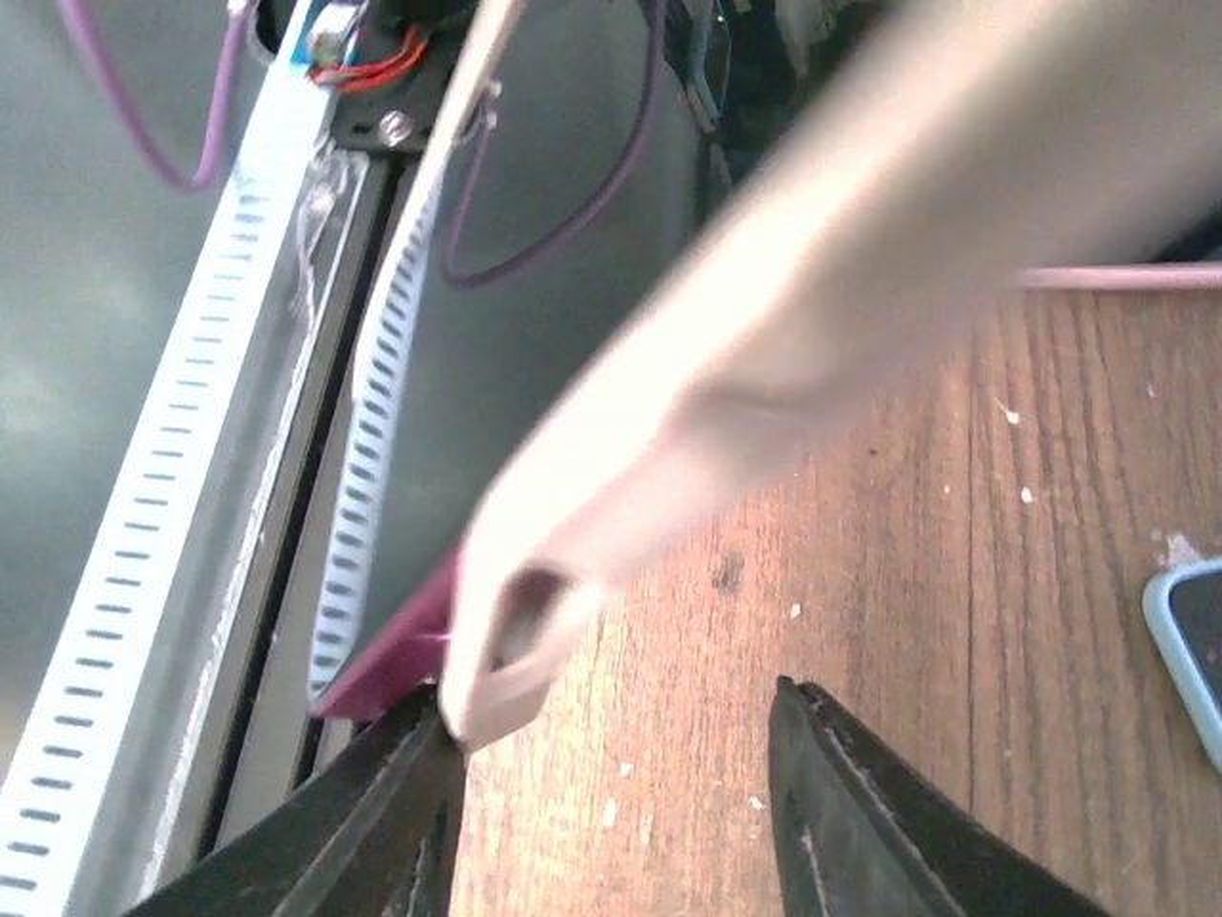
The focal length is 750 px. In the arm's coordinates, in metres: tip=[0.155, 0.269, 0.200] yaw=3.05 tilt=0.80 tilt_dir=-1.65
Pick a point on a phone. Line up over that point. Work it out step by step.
Phone: at (1180, 600)
Going straight down, the gripper lands at: (624, 738)
Gap right in the picture: about 0.198 m
Gap up in the picture: about 0.046 m
Picture right, in the arm's axes = (cos(yaw), sin(yaw)) = (cos(3.05), sin(3.05)) = (-0.996, 0.091)
Picture up, in the arm's axes = (-sin(yaw), cos(yaw)) = (-0.091, -0.996)
Move = gap right * picture right + gap up * picture up = 0.198 * (-0.996, 0.091) + 0.046 * (-0.091, -0.996) = (-0.201, -0.028) m
Goal = tip + move = (0.155, 0.269) + (-0.201, -0.028) = (-0.046, 0.241) m
Distance to move = sqrt((-0.201)^2 + (-0.028)^2) = 0.203 m
Lined up to begin with (within 0.02 m)? 0.203 >= 0.02, so no
